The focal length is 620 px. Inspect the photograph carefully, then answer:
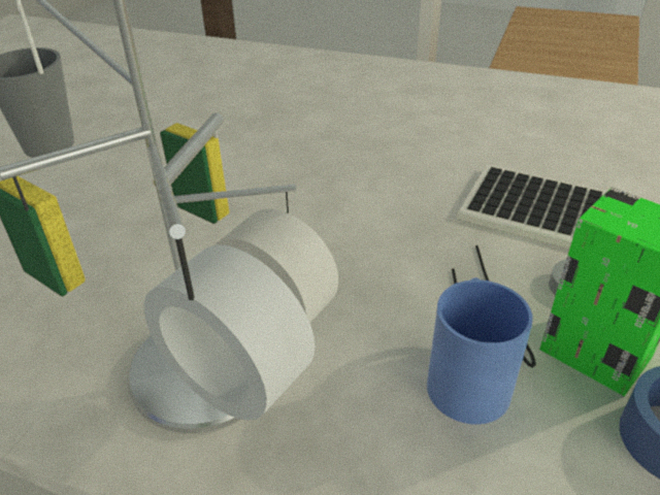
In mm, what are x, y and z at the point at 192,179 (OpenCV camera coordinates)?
(-135, -66, 601)

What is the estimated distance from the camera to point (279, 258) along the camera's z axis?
48.2cm

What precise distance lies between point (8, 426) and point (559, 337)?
553 millimetres

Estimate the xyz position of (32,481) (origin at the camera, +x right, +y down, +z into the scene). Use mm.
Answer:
(-282, 222, 573)

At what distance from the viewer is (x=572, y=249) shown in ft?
1.882

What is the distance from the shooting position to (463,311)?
1.994 feet

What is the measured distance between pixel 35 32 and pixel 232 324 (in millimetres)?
1375

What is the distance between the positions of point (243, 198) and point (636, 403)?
55.1 cm

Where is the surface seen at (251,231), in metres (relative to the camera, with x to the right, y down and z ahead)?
(-0.064, -0.013, 0.499)

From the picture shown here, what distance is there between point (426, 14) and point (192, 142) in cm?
151.3

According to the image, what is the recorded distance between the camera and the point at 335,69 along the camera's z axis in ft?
4.001

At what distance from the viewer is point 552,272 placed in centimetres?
72.8

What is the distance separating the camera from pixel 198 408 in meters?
0.592

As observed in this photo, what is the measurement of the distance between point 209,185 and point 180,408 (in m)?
0.218

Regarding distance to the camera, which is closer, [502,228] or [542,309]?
[542,309]

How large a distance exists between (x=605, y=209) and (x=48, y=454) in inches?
21.88

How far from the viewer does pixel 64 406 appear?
0.611 meters

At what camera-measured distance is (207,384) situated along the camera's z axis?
0.415 meters

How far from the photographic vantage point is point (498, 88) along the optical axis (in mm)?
1138
